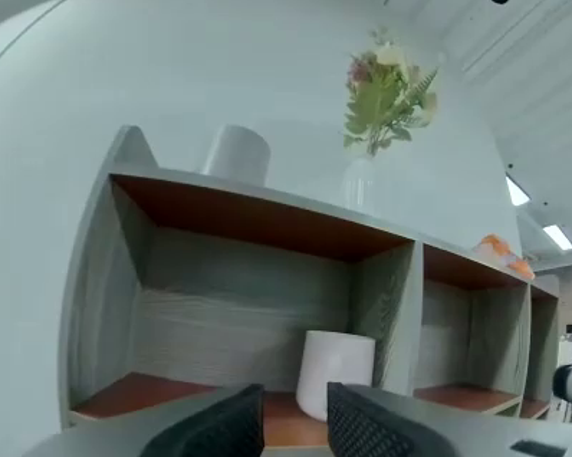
Question: Estimate depth: the cup at (335, 372). Round it. Answer in a sentence.
Answer: Relative to the camera, the cup at (335, 372) sits at a depth of 18cm.

Question: Estimate depth: pixel (322, 423). Round it. Answer in a sentence.
Answer: Relative to the camera, pixel (322, 423) sits at a depth of 17cm.

Question: Estimate depth: pixel (361, 347). Round it. Answer in a sentence.
Answer: Relative to the camera, pixel (361, 347) sits at a depth of 19cm.

